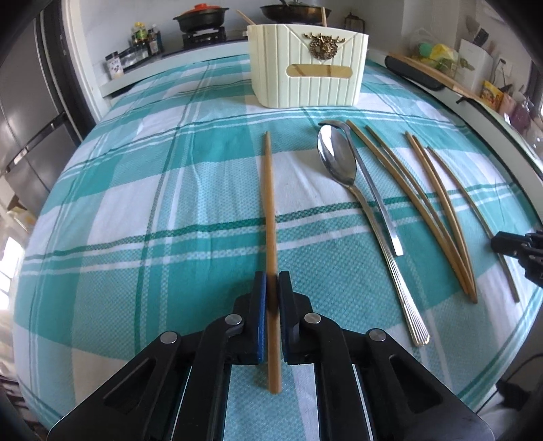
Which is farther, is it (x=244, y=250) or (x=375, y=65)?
(x=375, y=65)

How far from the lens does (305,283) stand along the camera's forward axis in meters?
0.12

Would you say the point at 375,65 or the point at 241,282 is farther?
the point at 375,65

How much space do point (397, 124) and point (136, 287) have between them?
366mm

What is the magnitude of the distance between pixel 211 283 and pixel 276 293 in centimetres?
4.2

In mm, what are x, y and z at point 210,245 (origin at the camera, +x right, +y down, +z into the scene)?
(-41, 14, 142)

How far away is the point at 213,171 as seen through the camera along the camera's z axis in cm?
18.6

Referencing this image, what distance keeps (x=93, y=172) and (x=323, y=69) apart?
1.130 ft

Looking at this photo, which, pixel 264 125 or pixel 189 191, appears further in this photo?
pixel 264 125

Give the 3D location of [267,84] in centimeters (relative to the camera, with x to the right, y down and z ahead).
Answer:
(-0.4, -18.5, 23.3)

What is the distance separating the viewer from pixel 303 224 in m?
0.15

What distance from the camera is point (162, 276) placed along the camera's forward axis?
0.13 metres

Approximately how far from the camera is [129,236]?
0.15 meters

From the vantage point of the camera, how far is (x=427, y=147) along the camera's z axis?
0.21 m

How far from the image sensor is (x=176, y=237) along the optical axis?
0.479 feet

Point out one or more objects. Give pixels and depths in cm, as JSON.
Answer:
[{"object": "holder", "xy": [307, 64], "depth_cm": 20.9}]

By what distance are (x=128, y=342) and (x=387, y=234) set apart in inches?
7.87

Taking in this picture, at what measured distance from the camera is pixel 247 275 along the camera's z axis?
129 millimetres
